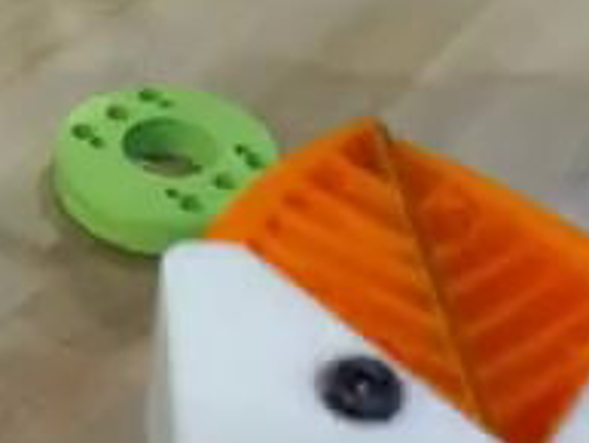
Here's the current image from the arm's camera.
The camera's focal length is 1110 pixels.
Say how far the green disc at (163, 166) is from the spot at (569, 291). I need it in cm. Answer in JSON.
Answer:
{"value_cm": 29.6}
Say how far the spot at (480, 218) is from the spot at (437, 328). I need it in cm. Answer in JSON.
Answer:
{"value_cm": 2.0}
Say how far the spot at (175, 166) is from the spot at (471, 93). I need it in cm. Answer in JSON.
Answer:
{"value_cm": 15.7}
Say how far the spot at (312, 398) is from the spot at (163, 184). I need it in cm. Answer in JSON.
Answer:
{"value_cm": 28.0}
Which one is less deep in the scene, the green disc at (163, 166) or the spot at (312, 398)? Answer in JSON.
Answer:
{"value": "spot at (312, 398)"}
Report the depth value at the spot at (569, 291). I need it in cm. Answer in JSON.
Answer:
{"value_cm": 17.2}
